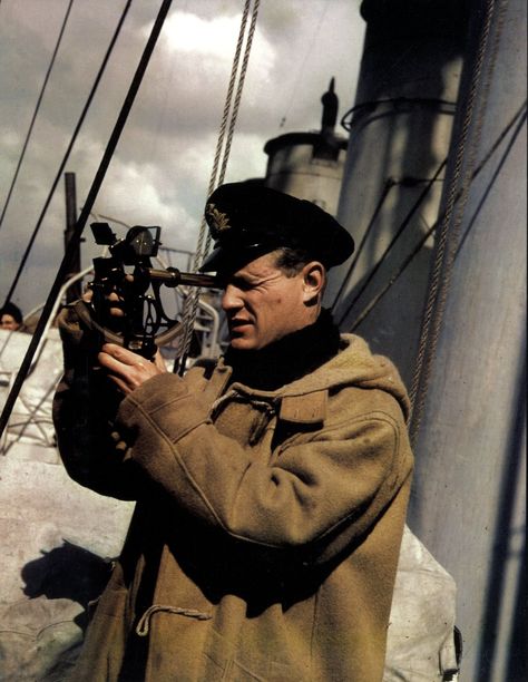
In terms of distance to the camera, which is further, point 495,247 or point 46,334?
point 46,334

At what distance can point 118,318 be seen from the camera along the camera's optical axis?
5.71ft

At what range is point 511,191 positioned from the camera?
126 inches

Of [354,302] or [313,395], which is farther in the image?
[354,302]

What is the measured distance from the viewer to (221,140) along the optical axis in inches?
104

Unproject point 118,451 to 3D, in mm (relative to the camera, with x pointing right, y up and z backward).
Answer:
(-379, -289, -1775)

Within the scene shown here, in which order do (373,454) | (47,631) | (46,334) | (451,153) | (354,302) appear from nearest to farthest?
(373,454) → (47,631) → (451,153) → (354,302) → (46,334)

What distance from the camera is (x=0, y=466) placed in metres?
2.99

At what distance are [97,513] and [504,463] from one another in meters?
1.83

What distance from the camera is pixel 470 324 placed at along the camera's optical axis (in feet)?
10.8

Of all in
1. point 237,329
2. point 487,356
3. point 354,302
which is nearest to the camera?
point 237,329

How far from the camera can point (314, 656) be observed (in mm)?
1623

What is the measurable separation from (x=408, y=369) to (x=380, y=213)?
6.42 ft

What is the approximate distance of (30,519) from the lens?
2.86 metres

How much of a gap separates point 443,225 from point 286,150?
1137cm

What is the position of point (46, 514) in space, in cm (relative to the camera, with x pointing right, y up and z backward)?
(-93, -74, -291)

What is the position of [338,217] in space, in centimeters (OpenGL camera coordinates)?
(88, 145, -805)

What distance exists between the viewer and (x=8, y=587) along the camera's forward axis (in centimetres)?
263

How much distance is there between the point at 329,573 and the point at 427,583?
92 cm

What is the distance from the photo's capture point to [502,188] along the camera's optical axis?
3252 mm

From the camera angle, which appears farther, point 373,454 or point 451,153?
point 451,153

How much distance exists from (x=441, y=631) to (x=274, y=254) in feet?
4.72

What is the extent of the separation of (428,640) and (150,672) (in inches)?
42.5
